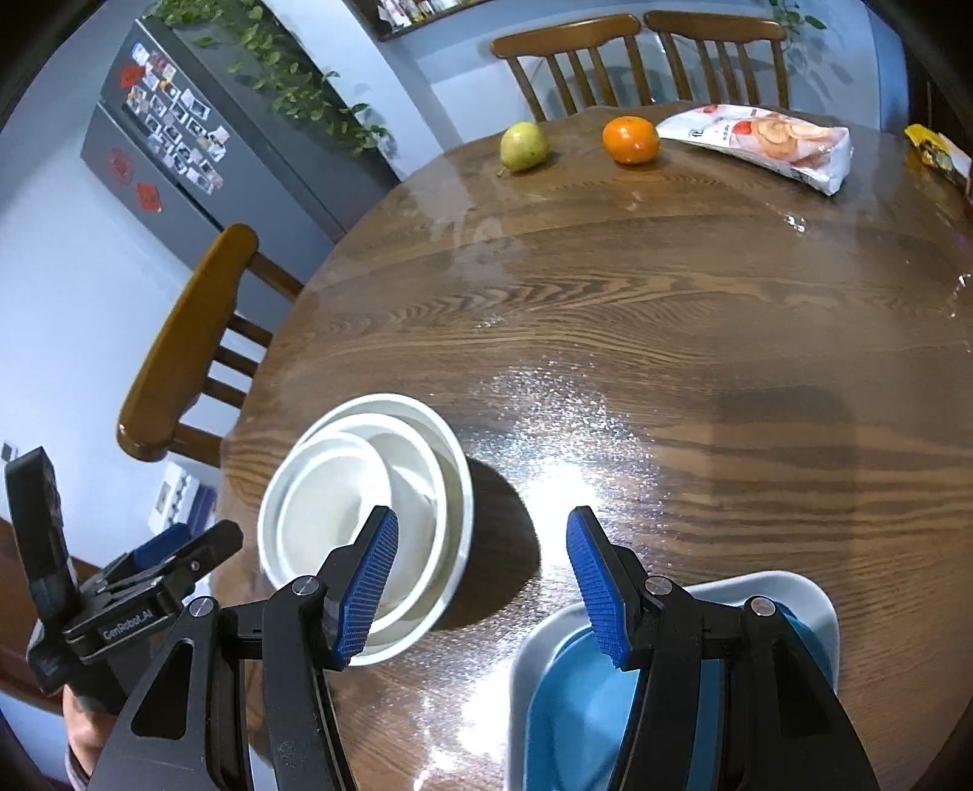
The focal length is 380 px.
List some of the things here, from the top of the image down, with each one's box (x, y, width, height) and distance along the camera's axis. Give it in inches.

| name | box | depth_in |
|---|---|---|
| orange fruit | [603, 116, 57, 49] | 10.8 |
| green pear | [500, 122, 50, 50] | 13.4 |
| wooden chair | [117, 225, 185, 242] | 14.5 |
| white bowl | [297, 394, 177, 272] | 5.3 |
| white bowl | [314, 413, 133, 219] | 6.3 |
| white bowl | [257, 433, 134, 156] | 7.3 |
| white power strip | [148, 462, 68, 74] | 43.9 |

